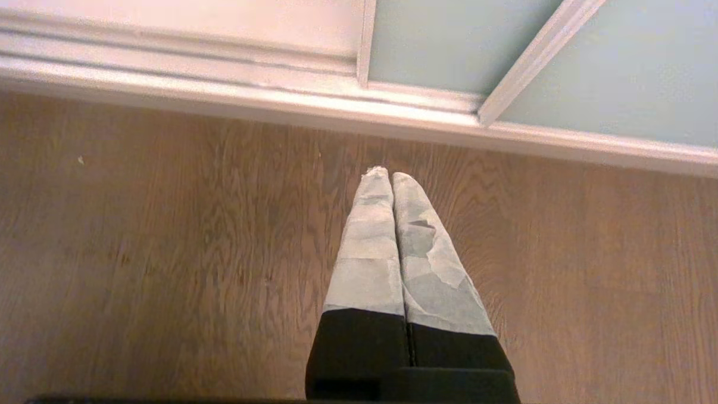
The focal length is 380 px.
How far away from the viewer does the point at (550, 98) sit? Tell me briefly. The point at (550, 98) sits 519 millimeters from the camera.
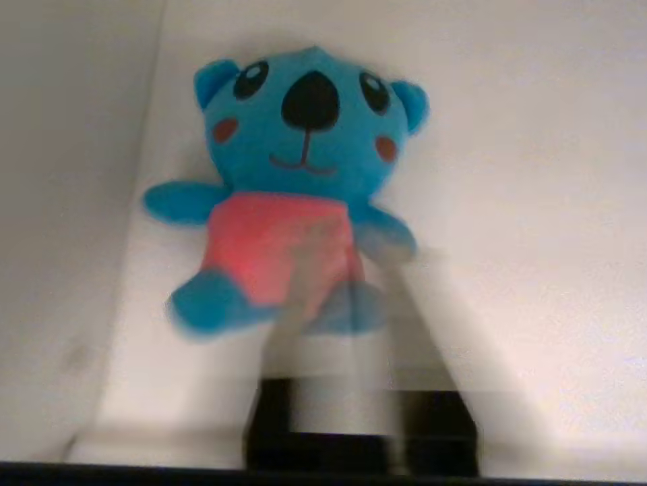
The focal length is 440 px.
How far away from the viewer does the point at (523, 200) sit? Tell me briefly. The point at (523, 200) sits 324 millimeters from the camera.
